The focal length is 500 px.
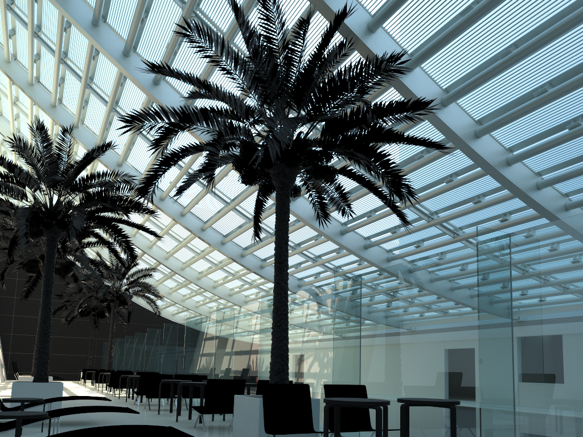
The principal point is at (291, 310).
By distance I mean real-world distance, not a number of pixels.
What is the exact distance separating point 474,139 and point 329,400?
278 inches

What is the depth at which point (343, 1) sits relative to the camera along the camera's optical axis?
8.44 metres

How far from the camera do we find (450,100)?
9.16 m

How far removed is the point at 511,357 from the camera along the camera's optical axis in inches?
212

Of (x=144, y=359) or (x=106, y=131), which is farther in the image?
(x=144, y=359)

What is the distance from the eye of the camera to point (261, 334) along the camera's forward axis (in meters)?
10.3

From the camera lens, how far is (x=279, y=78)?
7.68 meters

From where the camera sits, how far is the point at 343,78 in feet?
24.3

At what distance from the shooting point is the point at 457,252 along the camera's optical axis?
6240 mm

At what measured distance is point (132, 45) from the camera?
12348 millimetres

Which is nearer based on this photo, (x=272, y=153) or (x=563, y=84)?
(x=272, y=153)

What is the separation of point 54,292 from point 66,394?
18292 millimetres

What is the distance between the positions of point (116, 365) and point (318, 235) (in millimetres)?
16179

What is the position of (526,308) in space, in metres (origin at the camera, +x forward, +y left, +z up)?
(5.29, -2.51, 0.03)

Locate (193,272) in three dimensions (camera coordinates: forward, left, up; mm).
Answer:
(25666, 5049, 1994)

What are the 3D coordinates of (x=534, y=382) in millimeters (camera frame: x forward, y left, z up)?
(5137, -2519, -744)

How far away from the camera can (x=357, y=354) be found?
788 cm

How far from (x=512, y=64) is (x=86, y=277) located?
21.6m

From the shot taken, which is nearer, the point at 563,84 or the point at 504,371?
the point at 504,371

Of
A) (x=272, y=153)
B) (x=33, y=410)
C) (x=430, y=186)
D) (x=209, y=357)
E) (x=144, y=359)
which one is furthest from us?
(x=144, y=359)

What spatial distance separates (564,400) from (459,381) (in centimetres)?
136

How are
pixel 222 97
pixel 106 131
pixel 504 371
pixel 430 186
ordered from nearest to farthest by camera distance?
pixel 504 371, pixel 222 97, pixel 430 186, pixel 106 131

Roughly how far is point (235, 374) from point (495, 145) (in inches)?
309
